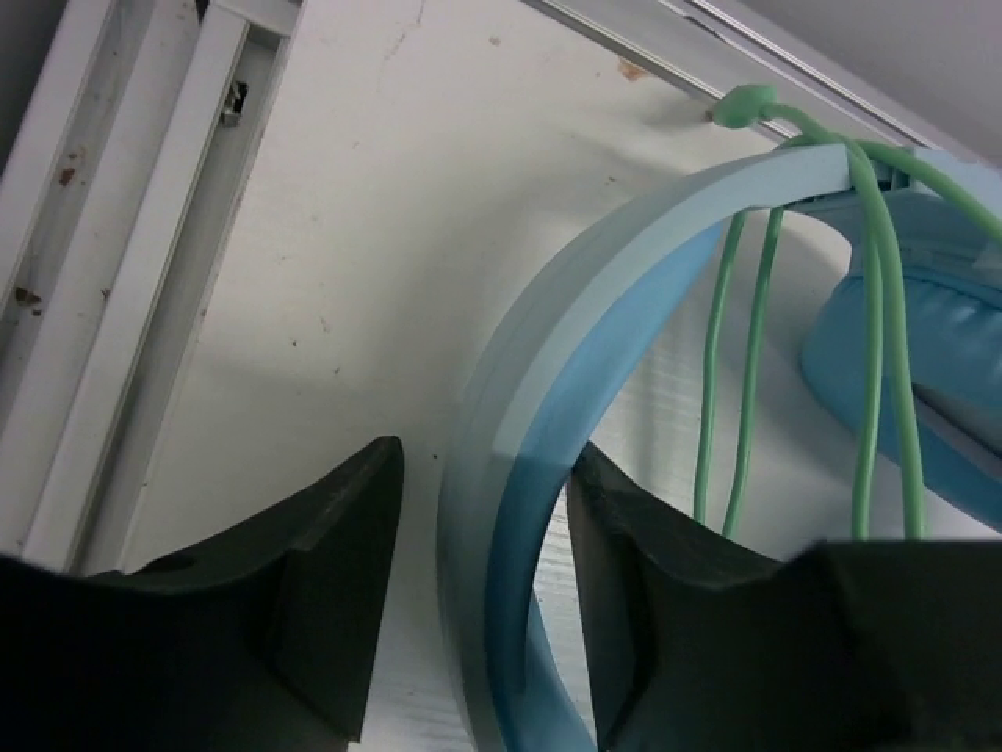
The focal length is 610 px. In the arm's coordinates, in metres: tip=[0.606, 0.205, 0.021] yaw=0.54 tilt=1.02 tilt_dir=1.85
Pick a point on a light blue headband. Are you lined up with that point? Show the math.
Light blue headband: at (509, 519)
Going straight down, the gripper lands at: (481, 451)
Gap right in the image ≈ -0.007 m (measured in the arm's xy plane; from this camera angle, the point appears right of the landing spot)
Gap up in the image ≈ -0.012 m
Image right, in the arm's axes = (cos(yaw), sin(yaw)) = (cos(0.54), sin(0.54)) = (0.858, 0.514)
Image up, in the arm's axes = (-sin(yaw), cos(yaw)) = (-0.514, 0.858)
Move = gap right × image right + gap up × image up = -0.007 × (0.858, 0.514) + (-0.012) × (-0.514, 0.858) = (0.000, -0.014) m
New position = tip + move = (0.606, 0.205) + (0.000, -0.014) = (0.606, 0.191) m
Length of the move = √(0.000² + (-0.014)²) = 0.014 m
Lined up (within 0.02 m)? 0.014 < 0.02, so yes
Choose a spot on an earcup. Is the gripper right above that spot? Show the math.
Earcup: at (958, 321)
Going straight down, the gripper lands at: (481, 451)
Gap right in the image ≈ 0.096 m
Gap up in the image ≈ 0.028 m
Image right, in the arm's axes = (cos(yaw), sin(yaw)) = (cos(0.54), sin(0.54)) = (0.858, 0.514)
Image up, in the arm's axes = (-sin(yaw), cos(yaw)) = (-0.514, 0.858)
Move = gap right × image right + gap up × image up = 0.096 × (0.858, 0.514) + 0.028 × (-0.514, 0.858) = (0.068, 0.073) m
New position = tip + move = (0.606, 0.205) + (0.068, 0.073) = (0.674, 0.278) m
Length of the move = √(0.068² + 0.073²) = 0.100 m
Lined up (within 0.02 m)? 0.100 ≥ 0.02, so no
